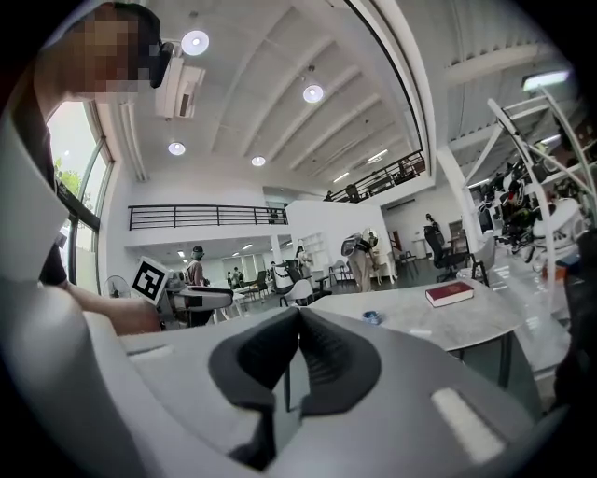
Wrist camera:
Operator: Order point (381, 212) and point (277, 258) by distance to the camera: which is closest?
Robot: Point (381, 212)
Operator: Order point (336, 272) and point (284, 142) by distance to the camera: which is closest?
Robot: Point (336, 272)
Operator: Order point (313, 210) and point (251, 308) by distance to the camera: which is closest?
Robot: Point (251, 308)
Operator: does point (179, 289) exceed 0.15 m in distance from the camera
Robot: Yep
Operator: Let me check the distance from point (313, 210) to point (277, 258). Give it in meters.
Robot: Approx. 2.59 m
